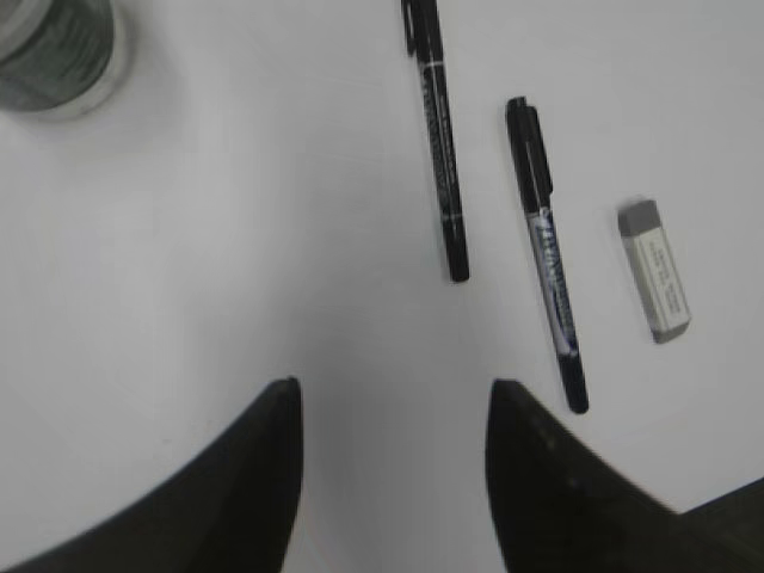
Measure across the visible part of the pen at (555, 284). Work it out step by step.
Physical size ≈ 14.2 cm
Edges: (518, 97), (581, 413)
Size in the image = √((581 − 518)² + (413 − 97)²) = 322 px
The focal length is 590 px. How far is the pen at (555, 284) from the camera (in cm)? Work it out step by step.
Distance from the camera = focal length × physical size ÷ size in the image = 590 × 14.2 ÷ 322 = 26.0 cm
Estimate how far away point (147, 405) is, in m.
0.236
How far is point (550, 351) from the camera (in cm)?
26.5
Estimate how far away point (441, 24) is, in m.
0.248
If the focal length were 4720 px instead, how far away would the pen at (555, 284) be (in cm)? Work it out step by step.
Distance from the camera = focal length × physical size ÷ size in the image = 4720 × 14.2 ÷ 322 = 208.1 cm
